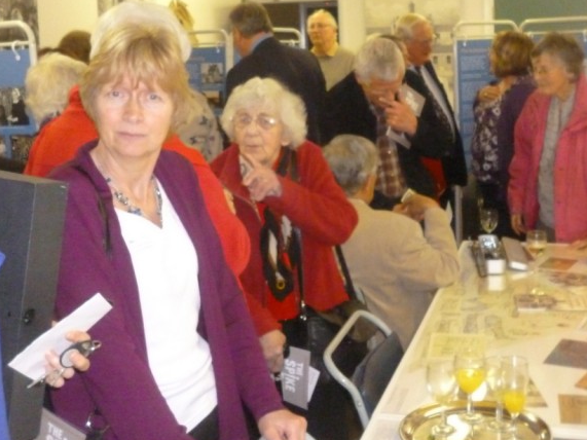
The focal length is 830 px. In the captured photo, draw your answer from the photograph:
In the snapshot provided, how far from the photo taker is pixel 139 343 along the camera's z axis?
5.42 feet

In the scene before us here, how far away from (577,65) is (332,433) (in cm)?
215

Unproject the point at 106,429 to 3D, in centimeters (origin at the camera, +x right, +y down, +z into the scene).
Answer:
(-36, 40, 166)

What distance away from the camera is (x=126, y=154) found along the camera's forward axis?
67.9 inches

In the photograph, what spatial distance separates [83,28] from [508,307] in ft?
16.8

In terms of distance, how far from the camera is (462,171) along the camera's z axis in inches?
184

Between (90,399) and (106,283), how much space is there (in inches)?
9.9

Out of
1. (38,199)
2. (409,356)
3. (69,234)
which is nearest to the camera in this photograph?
(38,199)

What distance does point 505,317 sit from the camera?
2.67 metres

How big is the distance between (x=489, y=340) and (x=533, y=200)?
1697 mm

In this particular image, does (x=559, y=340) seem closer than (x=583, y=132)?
Yes

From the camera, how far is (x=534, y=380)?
2154 mm

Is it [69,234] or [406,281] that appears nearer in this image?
[69,234]

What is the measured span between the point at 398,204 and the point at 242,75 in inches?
43.5

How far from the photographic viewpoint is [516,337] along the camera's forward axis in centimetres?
248

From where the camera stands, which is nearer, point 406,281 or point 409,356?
point 409,356

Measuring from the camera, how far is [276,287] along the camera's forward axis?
2.61 metres

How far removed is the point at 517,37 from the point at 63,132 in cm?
337

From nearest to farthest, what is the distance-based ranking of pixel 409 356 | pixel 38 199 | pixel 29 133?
pixel 38 199 → pixel 409 356 → pixel 29 133

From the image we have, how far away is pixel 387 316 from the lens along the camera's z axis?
2.89 m

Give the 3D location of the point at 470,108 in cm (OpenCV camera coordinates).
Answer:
(129, -82, 601)

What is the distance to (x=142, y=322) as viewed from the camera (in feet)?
5.47

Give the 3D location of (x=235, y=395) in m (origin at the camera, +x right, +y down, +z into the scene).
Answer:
(-0.12, 0.38, 1.85)
